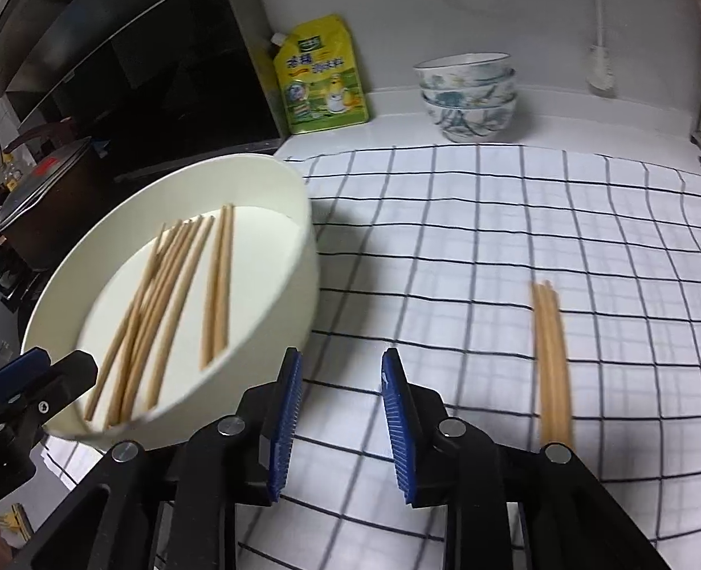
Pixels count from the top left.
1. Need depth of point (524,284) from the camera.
Roughly 0.236 meters from the viewpoint.
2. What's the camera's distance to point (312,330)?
Depth: 0.254 meters.
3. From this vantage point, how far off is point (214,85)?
Estimated at 0.445 meters.
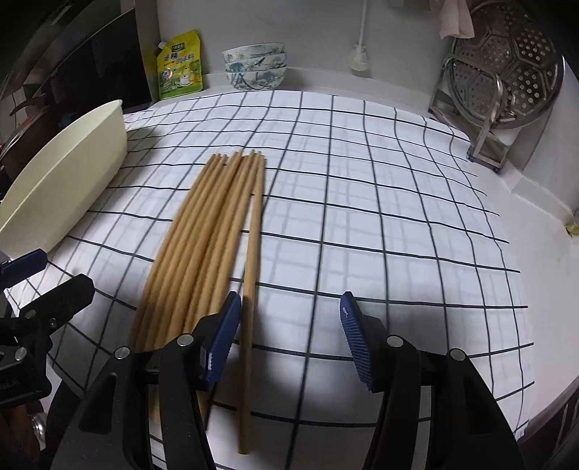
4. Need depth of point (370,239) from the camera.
Roughly 0.159 meters from the viewpoint.
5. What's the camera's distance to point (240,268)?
Depth: 0.143 meters.
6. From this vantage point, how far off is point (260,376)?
Estimated at 0.105 meters.
